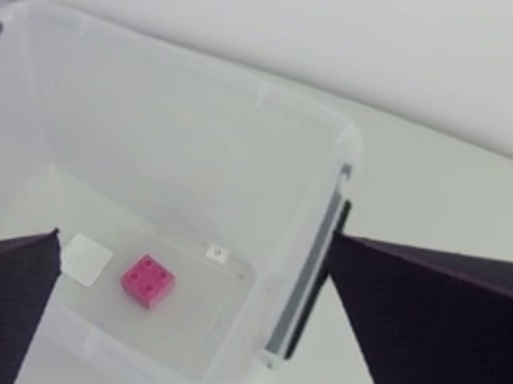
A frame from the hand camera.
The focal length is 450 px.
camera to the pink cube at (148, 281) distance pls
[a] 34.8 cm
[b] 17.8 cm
a
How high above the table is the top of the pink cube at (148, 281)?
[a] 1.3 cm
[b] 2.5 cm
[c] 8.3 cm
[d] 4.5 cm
b
